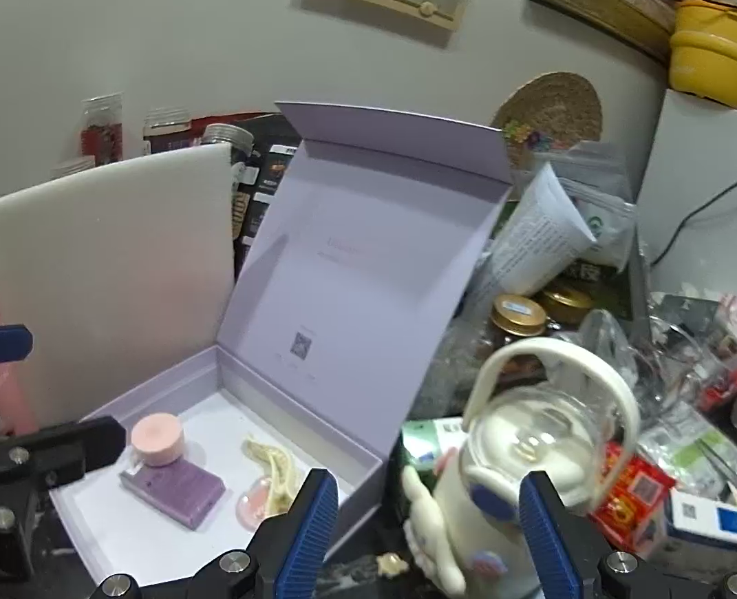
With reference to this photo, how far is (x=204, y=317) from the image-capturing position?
1.332 ft

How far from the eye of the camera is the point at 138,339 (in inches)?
14.66

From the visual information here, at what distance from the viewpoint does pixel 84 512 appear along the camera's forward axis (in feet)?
0.919

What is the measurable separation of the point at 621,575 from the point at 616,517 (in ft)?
1.012

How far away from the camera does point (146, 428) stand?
332 mm

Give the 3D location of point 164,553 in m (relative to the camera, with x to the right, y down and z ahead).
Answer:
(-0.170, 0.188, 0.263)

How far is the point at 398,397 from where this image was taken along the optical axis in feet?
0.994

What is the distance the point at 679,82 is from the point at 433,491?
34.53 inches

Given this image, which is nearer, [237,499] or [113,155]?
[237,499]

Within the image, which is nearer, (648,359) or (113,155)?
(648,359)

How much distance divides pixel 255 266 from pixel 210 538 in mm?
249

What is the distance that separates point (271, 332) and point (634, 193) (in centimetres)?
85.8

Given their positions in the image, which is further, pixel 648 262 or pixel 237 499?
pixel 648 262

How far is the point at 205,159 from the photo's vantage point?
1.089 feet

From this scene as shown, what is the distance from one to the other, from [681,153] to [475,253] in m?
0.697

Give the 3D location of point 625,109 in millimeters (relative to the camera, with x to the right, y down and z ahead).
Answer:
(526, -438, 729)

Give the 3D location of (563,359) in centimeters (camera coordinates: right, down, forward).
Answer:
(9.5, 2.8, 19.0)

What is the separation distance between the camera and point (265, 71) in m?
0.512

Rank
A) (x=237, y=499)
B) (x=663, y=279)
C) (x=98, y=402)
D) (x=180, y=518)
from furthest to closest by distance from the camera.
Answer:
(x=663, y=279) > (x=98, y=402) > (x=237, y=499) > (x=180, y=518)

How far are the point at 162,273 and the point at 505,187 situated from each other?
301 mm

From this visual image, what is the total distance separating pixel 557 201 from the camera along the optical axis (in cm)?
40.0

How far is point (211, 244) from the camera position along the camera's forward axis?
14.80 inches

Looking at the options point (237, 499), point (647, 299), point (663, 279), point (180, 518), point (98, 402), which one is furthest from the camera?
point (663, 279)
